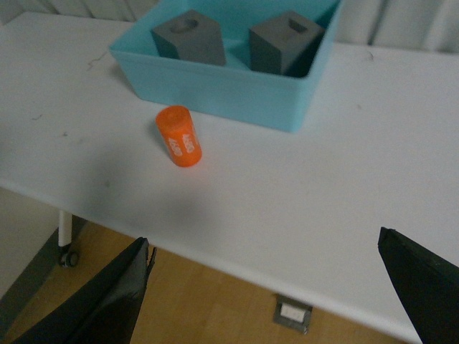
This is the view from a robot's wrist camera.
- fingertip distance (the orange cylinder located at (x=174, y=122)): 0.29 m
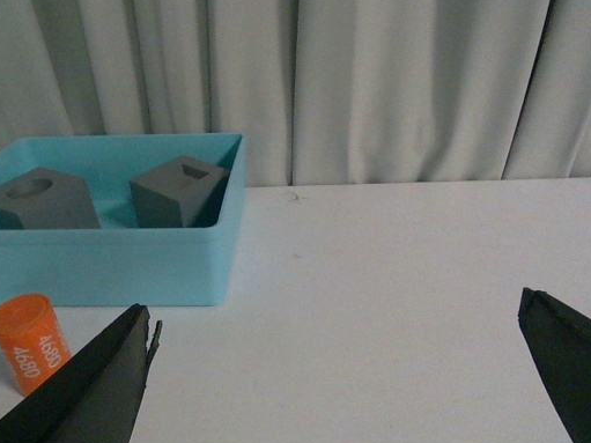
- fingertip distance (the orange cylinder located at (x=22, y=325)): 0.34 m
